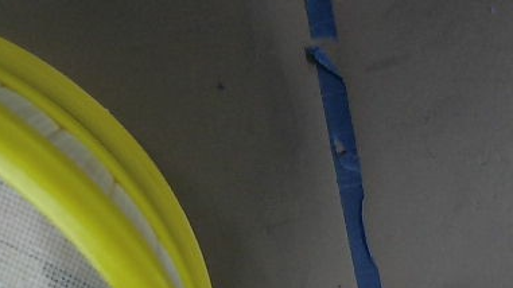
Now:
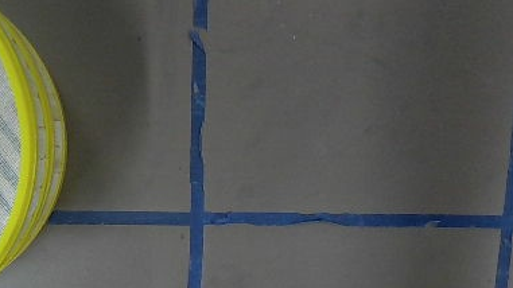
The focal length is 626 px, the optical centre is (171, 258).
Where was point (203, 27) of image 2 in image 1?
[331, 36]
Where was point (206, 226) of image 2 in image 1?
out of view
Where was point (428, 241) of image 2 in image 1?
out of view
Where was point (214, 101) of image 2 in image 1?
[377, 158]
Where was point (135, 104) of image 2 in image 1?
[240, 201]
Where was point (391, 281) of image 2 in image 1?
out of view
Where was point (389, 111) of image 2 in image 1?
out of view
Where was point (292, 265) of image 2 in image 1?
out of view
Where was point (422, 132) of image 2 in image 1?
out of view
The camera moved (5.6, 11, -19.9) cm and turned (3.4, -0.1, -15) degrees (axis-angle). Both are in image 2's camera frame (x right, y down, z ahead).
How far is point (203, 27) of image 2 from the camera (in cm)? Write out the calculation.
Same point in image 1: (331, 36)
Lens distortion: small
Without the rotation = (331, 36) rotated by (-3.4, 0.1, 15) degrees = (376, 124)
Shift in x = 376 - 203 = 173 px
Pixels from centre = 376 - 171 = 205 px
Depth = (focal length × move right - pixels from centre × move ahead) / shift = (626 × 5.6 - 205 × (-19.9)) / 173 = (3505.6 - (-4079.5)) / 173 = 7585.1 / 173 = 43.8 cm
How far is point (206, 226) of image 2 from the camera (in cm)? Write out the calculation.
Same point in image 1: out of view, so can't triangulate
Estimated depth ≈ 46.6 cm
